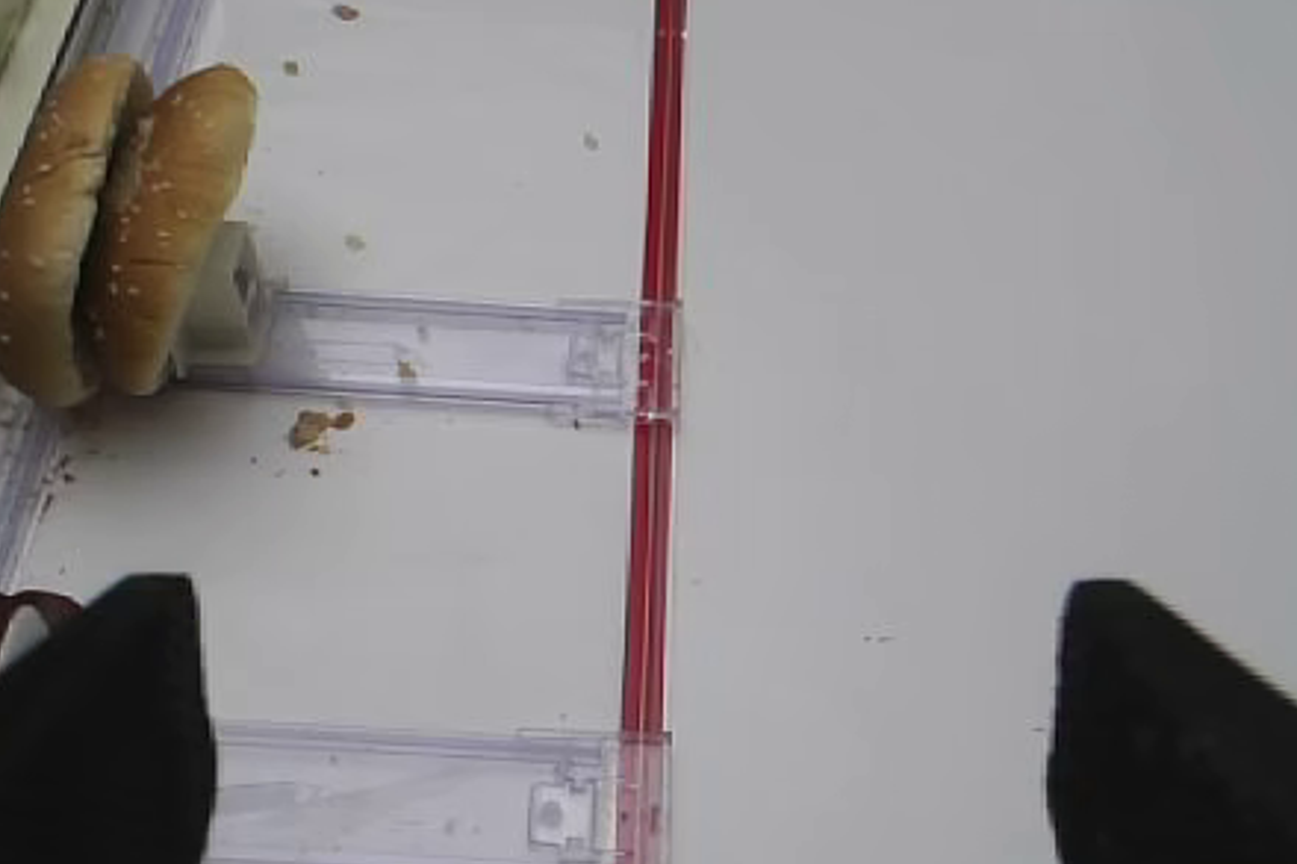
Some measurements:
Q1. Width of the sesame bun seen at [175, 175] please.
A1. That'd be about 2.7 cm.

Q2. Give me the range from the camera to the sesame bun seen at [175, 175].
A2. It's 34.0 cm away.

